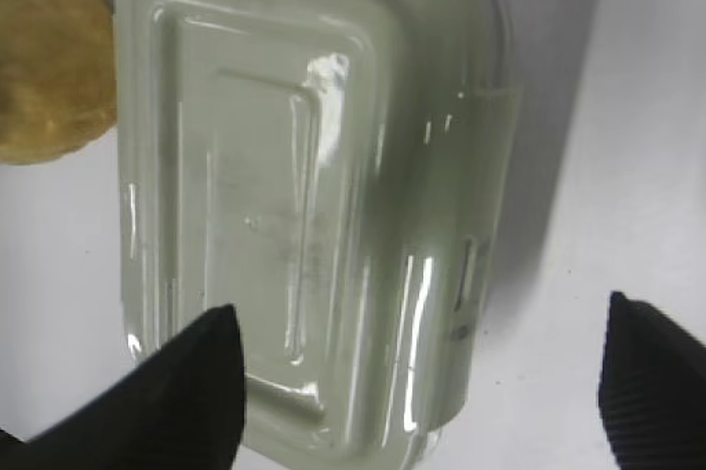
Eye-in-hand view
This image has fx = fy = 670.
Q: In the picture, if the lid near column 315, row 110 slid a little to the right, would the sideways gap between the lid near column 315, row 110 and the yellow pear near column 48, row 24 widen?
A: Yes.
Q: If this photo were printed on clear film and viewed from the back, would the yellow pear near column 48, row 24 be on the right or left of the lid near column 315, row 110?
A: Right.
Q: Moving straight at a fixed speed, which of the lid near column 315, row 110 or the yellow pear near column 48, row 24 would take the camera fewer seconds to touch?
A: The lid.
